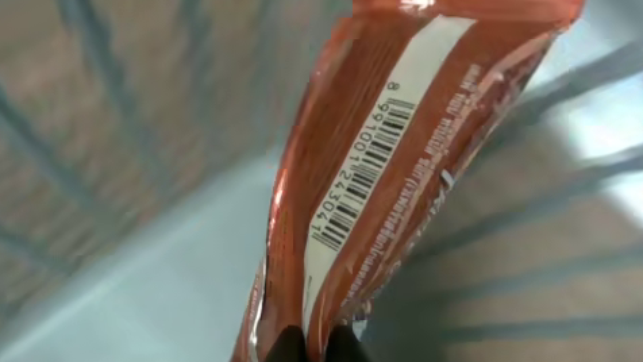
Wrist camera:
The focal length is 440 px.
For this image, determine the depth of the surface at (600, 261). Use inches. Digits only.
7.9
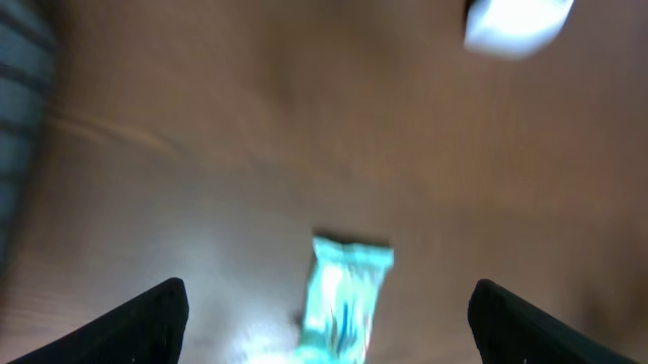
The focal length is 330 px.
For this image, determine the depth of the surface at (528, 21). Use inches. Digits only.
13.4
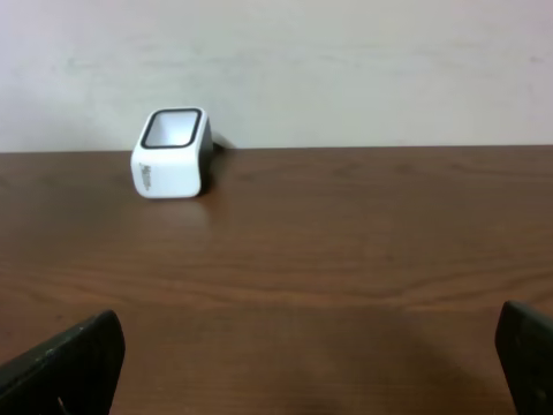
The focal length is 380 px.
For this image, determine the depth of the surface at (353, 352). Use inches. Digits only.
10.8
